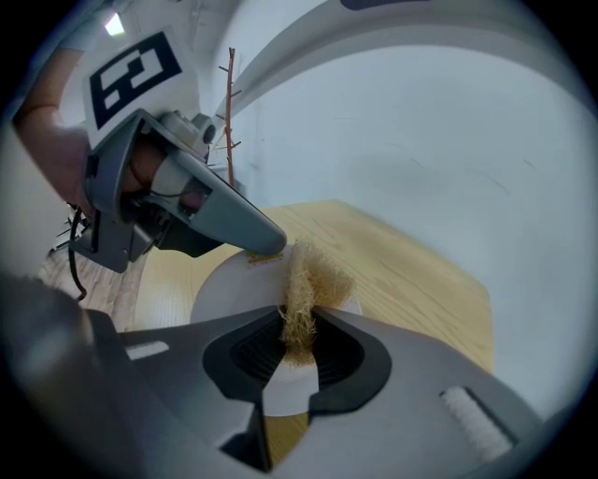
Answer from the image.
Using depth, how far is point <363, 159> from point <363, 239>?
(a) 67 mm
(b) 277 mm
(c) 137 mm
(b)
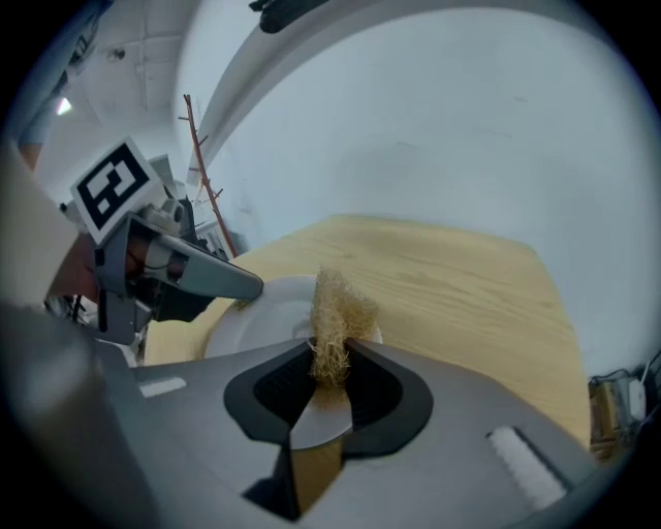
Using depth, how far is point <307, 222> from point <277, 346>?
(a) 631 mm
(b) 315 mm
(a)
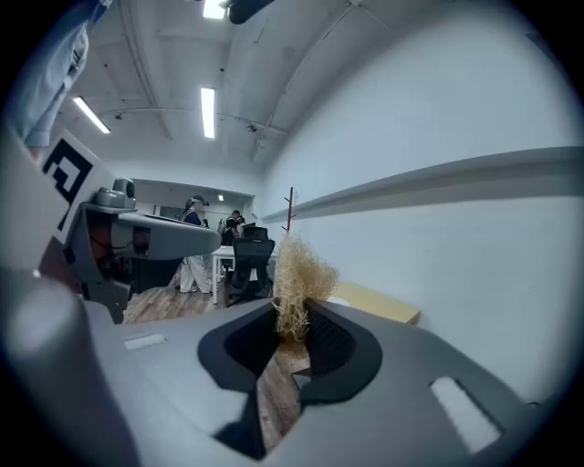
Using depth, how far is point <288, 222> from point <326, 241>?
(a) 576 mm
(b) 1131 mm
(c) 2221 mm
(a)
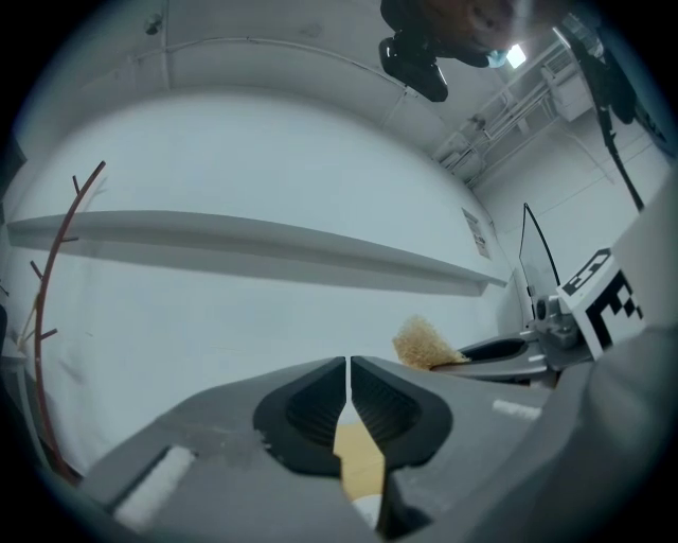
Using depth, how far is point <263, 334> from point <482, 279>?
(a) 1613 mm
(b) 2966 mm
(a)
